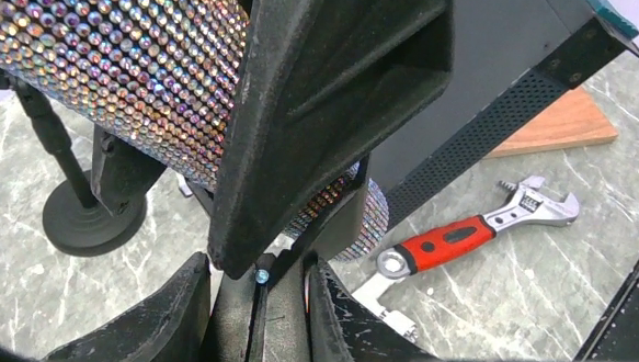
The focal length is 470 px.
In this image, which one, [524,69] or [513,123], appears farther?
[513,123]

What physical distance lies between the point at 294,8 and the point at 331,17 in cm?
1.7

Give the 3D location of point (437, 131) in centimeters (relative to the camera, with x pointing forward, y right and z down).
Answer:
(36.4, 8.7, -3.7)

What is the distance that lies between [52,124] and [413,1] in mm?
379

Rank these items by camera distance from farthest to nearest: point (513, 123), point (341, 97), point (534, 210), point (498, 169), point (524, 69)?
1. point (498, 169)
2. point (534, 210)
3. point (513, 123)
4. point (524, 69)
5. point (341, 97)

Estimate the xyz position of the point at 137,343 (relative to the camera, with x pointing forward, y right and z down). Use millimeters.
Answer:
(78, -32, 28)

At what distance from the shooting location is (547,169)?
58.1cm

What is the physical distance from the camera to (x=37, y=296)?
17.38 inches

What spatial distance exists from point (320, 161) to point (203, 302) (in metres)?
0.043

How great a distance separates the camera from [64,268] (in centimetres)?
46.2

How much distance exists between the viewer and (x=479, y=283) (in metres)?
0.482

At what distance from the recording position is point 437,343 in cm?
44.0

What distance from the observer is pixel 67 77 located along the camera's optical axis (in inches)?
3.13

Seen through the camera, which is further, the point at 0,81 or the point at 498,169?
the point at 498,169

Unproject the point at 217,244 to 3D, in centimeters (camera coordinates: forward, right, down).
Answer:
(10.0, -2.2, 1.4)

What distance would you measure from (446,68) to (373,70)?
0.020 meters

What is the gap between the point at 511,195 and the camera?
549 mm

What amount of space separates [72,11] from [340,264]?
429 millimetres

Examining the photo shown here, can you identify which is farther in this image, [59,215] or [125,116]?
[59,215]

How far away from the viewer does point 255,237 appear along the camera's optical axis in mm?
105

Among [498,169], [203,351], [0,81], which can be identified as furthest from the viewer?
[498,169]

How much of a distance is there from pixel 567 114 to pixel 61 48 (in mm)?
653

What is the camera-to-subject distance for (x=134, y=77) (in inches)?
3.34
